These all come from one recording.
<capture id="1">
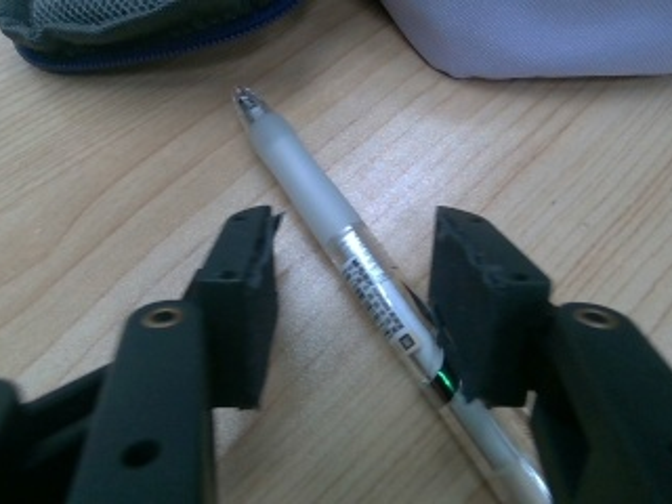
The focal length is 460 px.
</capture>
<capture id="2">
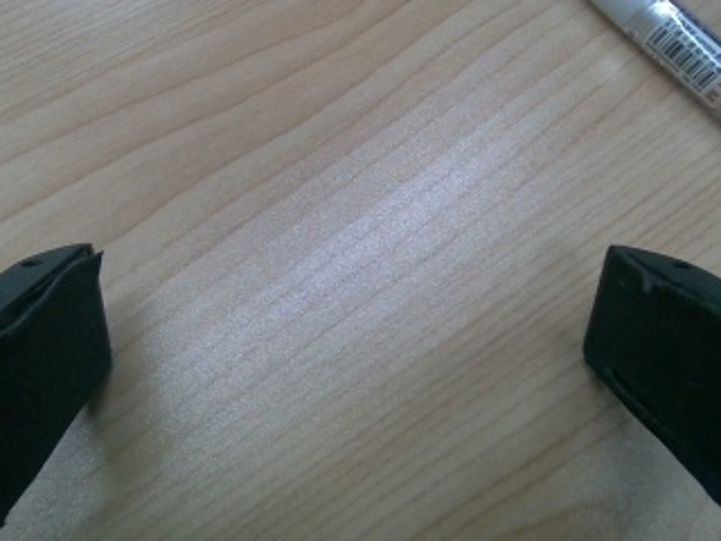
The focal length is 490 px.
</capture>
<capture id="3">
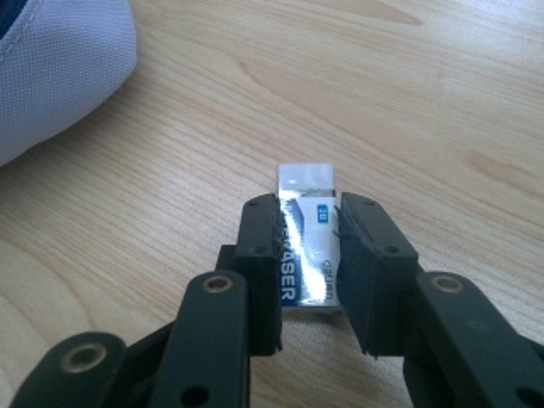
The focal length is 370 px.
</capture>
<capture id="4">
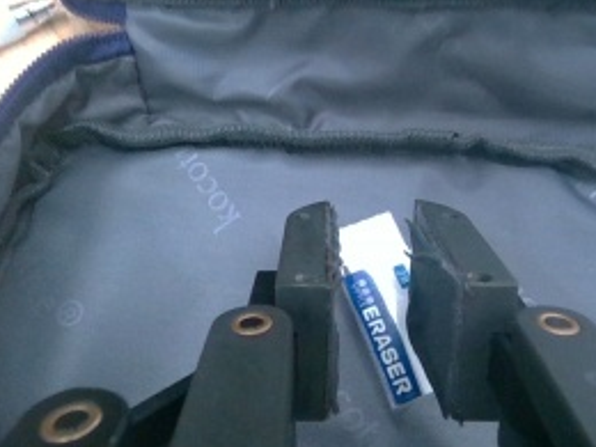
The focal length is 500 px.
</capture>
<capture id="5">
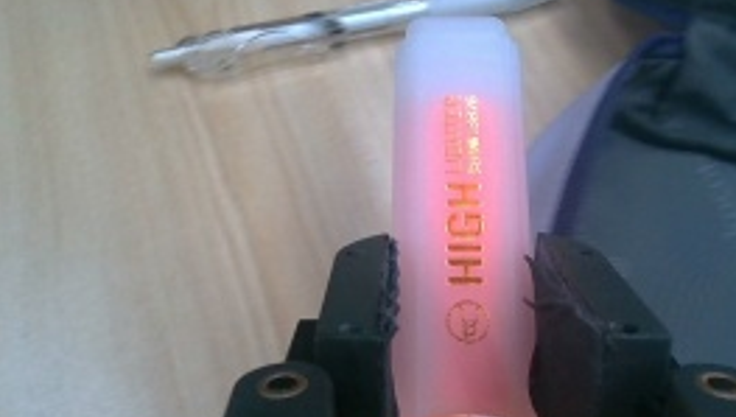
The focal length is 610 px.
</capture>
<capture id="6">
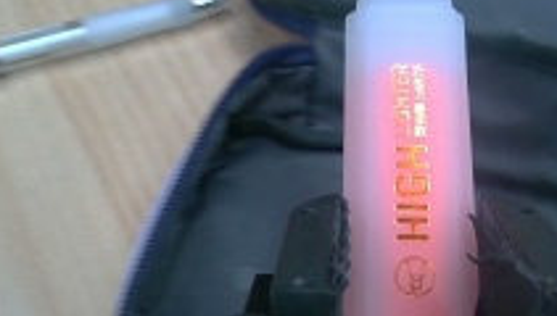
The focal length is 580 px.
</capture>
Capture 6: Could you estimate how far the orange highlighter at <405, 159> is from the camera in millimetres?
The orange highlighter at <405, 159> sits 100mm from the camera.
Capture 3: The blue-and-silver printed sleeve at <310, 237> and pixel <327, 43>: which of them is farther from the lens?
Ranking the blue-and-silver printed sleeve at <310, 237> and pixel <327, 43> by depth, the farther comes out as pixel <327, 43>.
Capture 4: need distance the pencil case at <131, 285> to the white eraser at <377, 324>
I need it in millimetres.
Between the pencil case at <131, 285> and the white eraser at <377, 324>, the distance is 62mm.
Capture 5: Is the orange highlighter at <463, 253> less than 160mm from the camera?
yes
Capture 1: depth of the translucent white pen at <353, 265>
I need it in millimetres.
The range from the camera to the translucent white pen at <353, 265> is 106mm.
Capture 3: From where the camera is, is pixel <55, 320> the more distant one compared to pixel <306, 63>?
no
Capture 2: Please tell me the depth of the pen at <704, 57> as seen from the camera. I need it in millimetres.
Looking through the camera, the pen at <704, 57> is about 125mm away.
